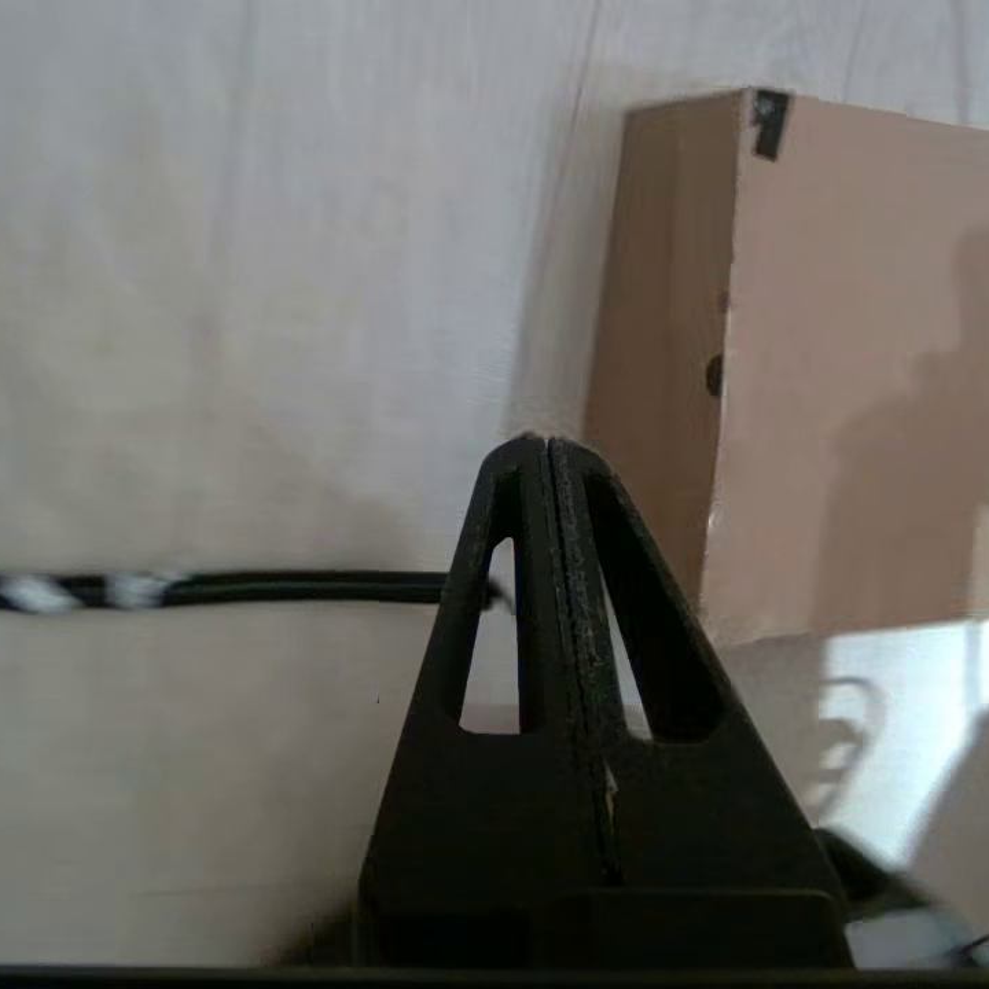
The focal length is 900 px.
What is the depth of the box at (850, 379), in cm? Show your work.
Actual size ≈ 31.2 cm
Endpoints: (808, 633), (895, 114)
Size in pixels = √((895 - 808)² + (633 - 114)²) = 526 px
Distance = focal length · actual size / size in pixels = 900 · 31.2 / 526 = 53.4 cm
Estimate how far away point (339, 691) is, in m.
0.635
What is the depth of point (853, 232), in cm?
52.0
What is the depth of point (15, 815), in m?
0.572
